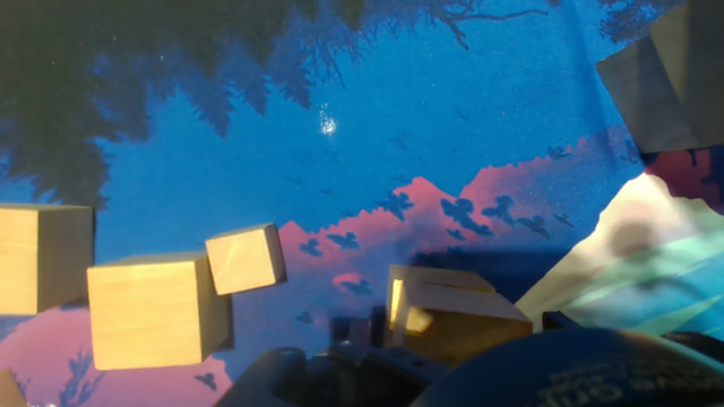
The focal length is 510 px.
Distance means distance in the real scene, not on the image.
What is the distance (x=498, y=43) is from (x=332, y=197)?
12.5 centimetres

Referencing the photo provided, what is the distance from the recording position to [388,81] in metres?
0.282

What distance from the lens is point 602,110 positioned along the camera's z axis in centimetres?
28.4

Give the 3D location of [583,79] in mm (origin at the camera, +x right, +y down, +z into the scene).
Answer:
(118, -69, 283)

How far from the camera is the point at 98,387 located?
0.287 m

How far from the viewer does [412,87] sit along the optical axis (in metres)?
0.282

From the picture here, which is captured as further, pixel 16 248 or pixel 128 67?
pixel 128 67

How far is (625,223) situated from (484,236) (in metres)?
0.079

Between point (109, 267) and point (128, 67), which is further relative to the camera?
point (128, 67)

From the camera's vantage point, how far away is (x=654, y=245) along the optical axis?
28.8 centimetres

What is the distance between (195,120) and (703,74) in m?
0.242

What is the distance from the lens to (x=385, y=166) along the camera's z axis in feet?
0.933

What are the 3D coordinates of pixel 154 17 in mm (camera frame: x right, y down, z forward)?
(-116, -102, 279)

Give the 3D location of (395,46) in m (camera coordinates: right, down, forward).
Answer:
(0.014, -0.087, 0.281)

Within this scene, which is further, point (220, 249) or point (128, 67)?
point (128, 67)

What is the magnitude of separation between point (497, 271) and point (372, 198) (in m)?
0.081

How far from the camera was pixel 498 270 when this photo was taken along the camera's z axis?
28.7 cm

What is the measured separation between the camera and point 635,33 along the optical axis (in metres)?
0.282

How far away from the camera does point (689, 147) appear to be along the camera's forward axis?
0.239m

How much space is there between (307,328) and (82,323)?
0.125 m

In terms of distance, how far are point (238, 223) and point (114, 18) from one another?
0.129m
